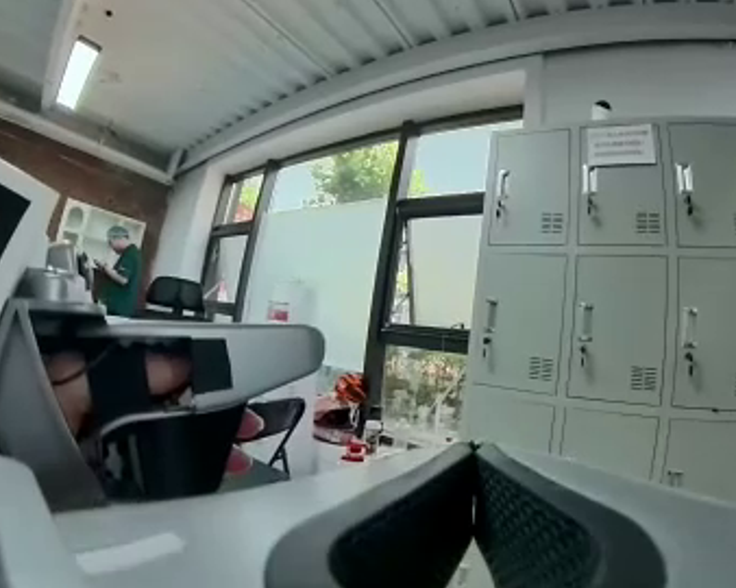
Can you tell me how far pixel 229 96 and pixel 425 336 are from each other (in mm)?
2762

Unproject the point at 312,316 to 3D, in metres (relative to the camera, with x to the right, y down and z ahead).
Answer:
(-0.291, 0.119, 1.786)

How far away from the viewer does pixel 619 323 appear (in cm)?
69.5

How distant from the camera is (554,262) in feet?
2.753

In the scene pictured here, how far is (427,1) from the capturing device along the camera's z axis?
1.472 meters

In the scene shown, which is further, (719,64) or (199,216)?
(199,216)

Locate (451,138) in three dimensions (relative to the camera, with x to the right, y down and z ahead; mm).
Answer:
(518, -1061, 2044)

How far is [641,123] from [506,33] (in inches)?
46.80

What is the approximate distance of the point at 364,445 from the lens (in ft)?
5.321

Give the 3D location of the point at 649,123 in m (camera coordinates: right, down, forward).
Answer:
(0.824, -0.546, 0.682)

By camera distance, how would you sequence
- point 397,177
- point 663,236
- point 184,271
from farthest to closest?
1. point 184,271
2. point 397,177
3. point 663,236

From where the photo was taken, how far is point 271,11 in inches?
70.18

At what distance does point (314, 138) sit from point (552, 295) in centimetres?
252.4

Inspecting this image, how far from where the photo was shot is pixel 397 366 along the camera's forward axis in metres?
1.975

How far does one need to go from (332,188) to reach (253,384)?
273.2 centimetres

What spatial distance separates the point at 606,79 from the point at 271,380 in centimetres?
187.9

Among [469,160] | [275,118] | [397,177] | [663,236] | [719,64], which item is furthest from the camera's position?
[275,118]

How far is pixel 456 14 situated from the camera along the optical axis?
1.509 metres

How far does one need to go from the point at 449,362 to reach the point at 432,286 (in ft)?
1.594

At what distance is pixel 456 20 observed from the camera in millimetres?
1556

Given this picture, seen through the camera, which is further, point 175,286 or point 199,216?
point 199,216

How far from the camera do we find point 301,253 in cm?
277.2

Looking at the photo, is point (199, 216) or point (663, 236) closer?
point (663, 236)
